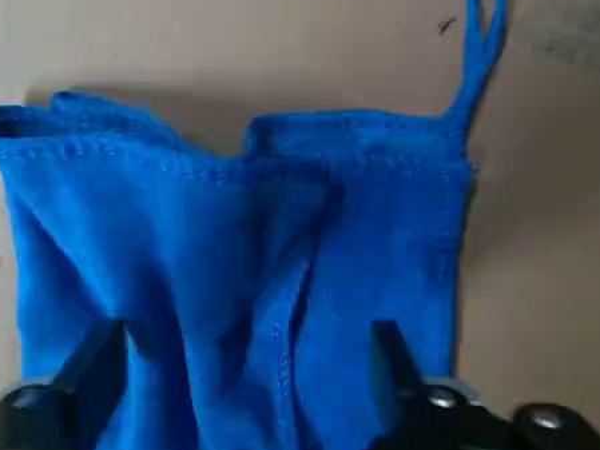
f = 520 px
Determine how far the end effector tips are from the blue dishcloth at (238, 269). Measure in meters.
0.023 m
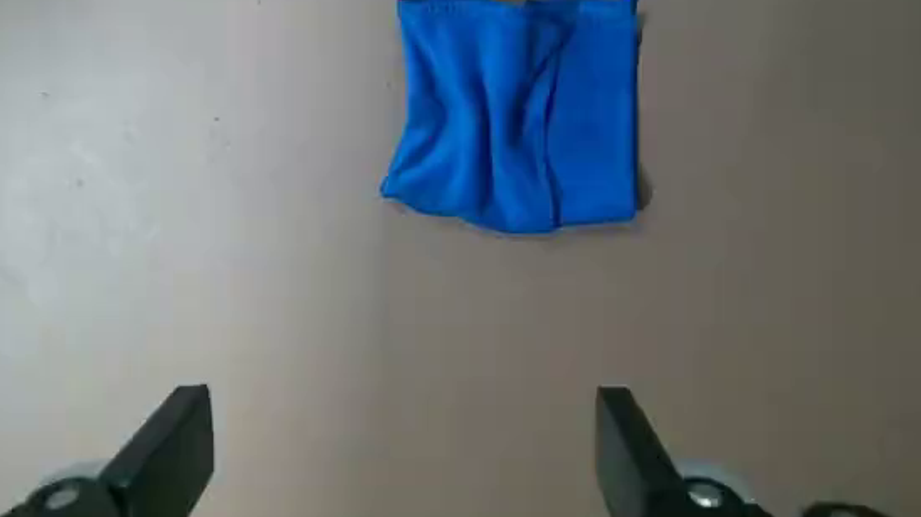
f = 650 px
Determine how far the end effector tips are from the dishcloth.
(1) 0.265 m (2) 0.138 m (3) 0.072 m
1
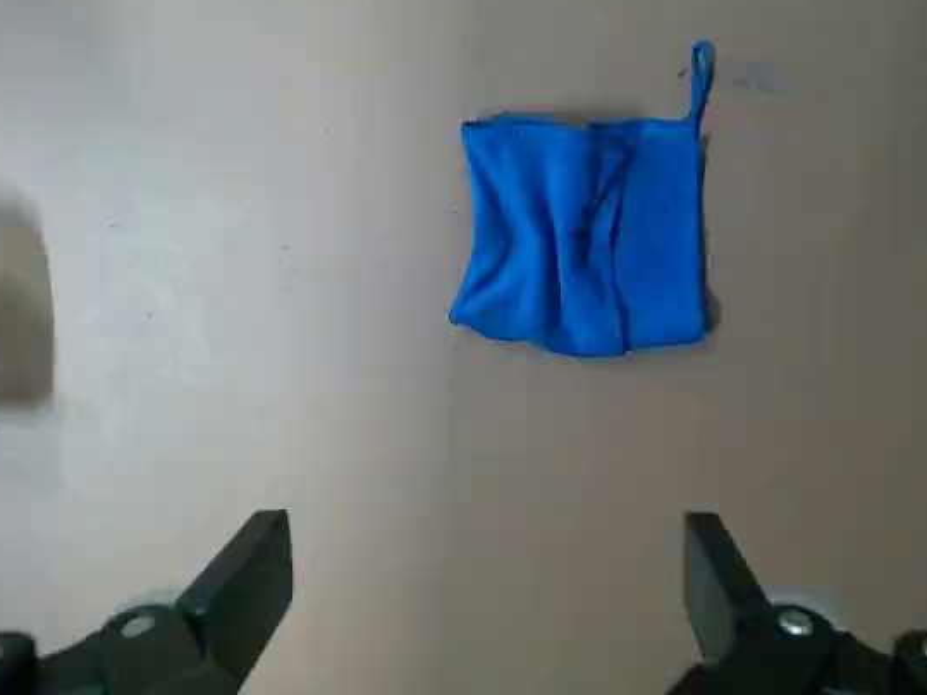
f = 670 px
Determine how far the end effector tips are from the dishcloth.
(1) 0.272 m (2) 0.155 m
1
